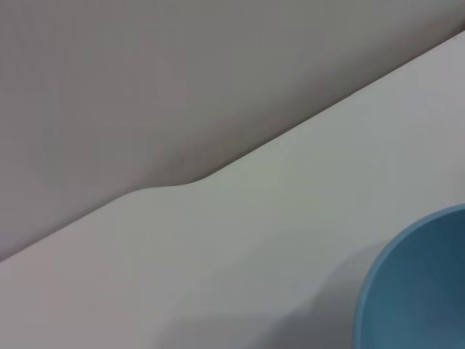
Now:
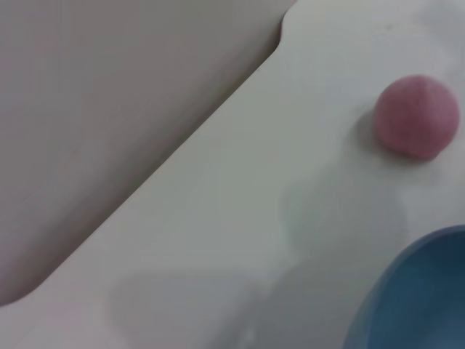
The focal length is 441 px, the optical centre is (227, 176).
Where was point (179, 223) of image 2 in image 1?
[354, 154]
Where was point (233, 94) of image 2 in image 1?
[425, 54]
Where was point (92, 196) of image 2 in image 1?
[265, 116]
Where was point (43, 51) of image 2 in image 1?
out of view
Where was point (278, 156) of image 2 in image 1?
out of view
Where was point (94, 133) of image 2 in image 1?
[292, 43]
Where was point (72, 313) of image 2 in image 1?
[234, 208]
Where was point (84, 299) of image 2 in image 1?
[247, 198]
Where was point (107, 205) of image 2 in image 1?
[273, 134]
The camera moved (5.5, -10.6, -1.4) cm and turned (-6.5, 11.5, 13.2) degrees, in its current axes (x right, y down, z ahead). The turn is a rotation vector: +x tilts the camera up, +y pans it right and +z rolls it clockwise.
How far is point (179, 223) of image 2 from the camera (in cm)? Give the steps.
Match in image 1: (354, 154)
Lens distortion: small
With the camera's turn undone = (354, 154) rotated by (6.5, -11.5, -13.2) degrees = (250, 87)
Disparity in y = 87 − 223 = -136 px
Pixels from centre = 87 − 176 = -89 px
Depth = (focal length × move down − pixels from centre × move ahead) / disparity = (441 × (-10.6) − (-89) × (-1.4)) / (-136) = (-4674.6 − 124.6) / (-136) = -4799.2 / (-136) = 35.3 cm
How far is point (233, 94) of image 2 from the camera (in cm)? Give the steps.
Match in image 1: (425, 54)
Lens distortion: small
With the camera's turn undone = (425, 54) rotated by (6.5, -11.5, -13.2) degrees = (296, -24)
Disparity in y = -24 − 94 = -118 px
Pixels from centre = -24 − 176 = -200 px
Depth = (focal length × move down − pixels from centre × move ahead) / disparity = (441 × (-10.6) − (-200) × (-1.4)) / (-118) = (-4674.6 − 280) / (-118) = -4954.6 / (-118) = 42.0 cm
